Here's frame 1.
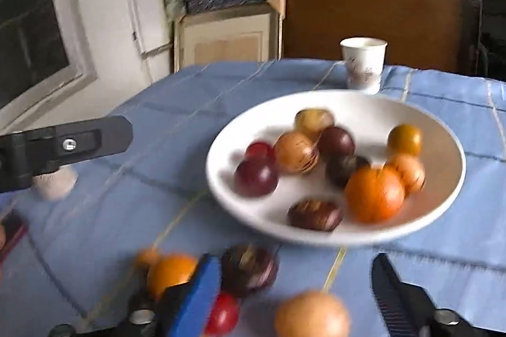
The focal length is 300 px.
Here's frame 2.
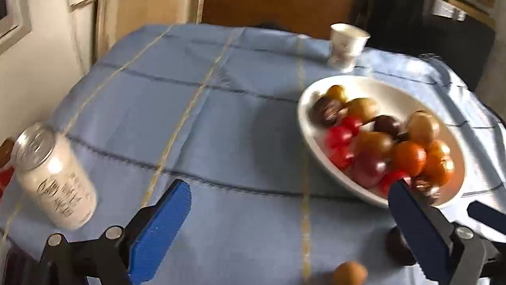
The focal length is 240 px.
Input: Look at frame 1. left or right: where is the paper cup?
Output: right
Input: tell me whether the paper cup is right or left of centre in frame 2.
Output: right
